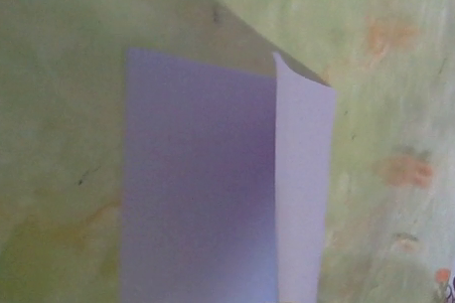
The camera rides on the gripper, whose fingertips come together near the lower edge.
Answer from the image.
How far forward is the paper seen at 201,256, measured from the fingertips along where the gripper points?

Approximately 18 mm.

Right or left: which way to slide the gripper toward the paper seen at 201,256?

I'm going with left.

